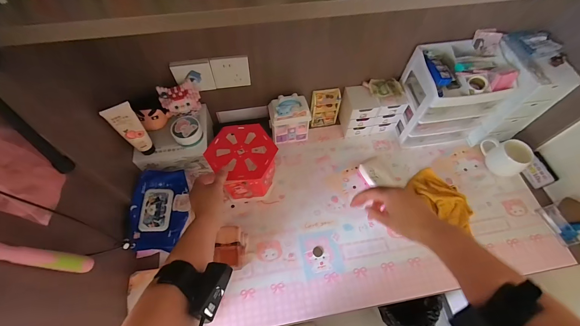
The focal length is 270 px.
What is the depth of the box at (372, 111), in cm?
78.9
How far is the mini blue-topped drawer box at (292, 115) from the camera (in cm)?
75.5
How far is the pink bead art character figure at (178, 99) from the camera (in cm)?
64.0
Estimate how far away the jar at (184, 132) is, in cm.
64.0
